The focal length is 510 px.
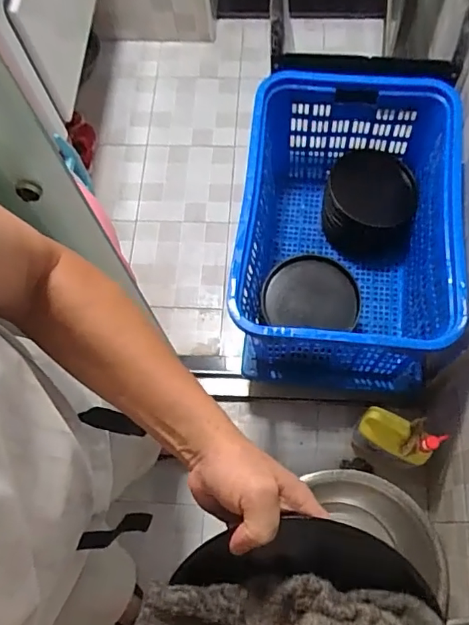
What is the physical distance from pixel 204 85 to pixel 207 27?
170 mm

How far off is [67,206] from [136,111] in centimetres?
122.9

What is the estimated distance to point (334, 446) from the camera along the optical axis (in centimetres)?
135.5

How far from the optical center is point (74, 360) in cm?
46.6

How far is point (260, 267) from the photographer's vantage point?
1.158m

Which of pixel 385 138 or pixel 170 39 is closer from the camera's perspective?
pixel 385 138

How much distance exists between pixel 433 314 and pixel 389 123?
0.484m

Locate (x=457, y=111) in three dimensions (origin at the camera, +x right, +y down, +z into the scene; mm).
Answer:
(505, -451, 1166)

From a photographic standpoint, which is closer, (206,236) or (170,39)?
(206,236)

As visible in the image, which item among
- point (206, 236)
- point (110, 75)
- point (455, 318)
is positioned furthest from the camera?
point (110, 75)

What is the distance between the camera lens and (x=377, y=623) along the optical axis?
375 millimetres

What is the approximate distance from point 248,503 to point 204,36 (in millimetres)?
1771

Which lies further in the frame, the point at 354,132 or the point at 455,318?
the point at 354,132

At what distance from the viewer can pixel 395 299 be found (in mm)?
1264

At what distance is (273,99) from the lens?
125.3 centimetres

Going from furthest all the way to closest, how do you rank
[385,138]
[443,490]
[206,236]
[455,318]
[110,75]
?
[110,75]
[206,236]
[385,138]
[443,490]
[455,318]

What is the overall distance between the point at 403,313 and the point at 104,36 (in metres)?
1.405

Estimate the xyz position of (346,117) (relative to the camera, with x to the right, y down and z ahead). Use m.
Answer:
(0.271, -0.470, 1.261)

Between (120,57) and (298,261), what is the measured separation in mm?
1024

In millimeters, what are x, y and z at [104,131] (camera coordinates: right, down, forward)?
(-409, -571, 1690)

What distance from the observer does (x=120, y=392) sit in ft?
1.480

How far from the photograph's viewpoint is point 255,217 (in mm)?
1098

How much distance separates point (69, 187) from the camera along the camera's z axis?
603 mm
